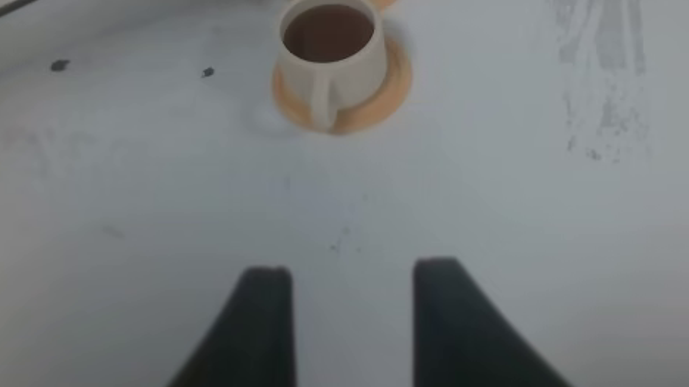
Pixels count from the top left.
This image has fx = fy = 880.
Operator: Which way is the small orange saucer near (382,96) from the fingertips, left or right, and how far (centimetres)? Round it. Answer in a sentence.
Robot: To be in line with the small orange saucer near (382,96), the fingertips should slide 3 centimetres to the right.
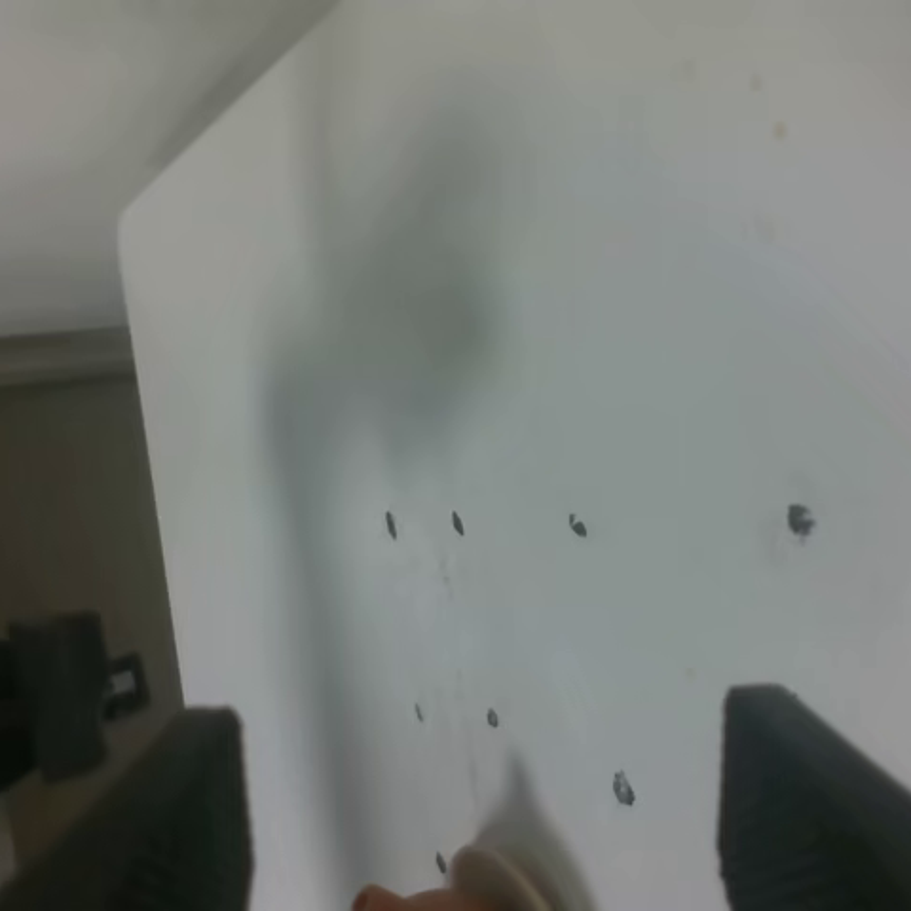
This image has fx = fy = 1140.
Operator: Which way is the coaster near (494,881) from the fingertips, left or right, and how far (centimetres)? Round it. Answer in a sentence.
Robot: To be in line with the coaster near (494,881), the fingertips should slide 2 centimetres to the right.
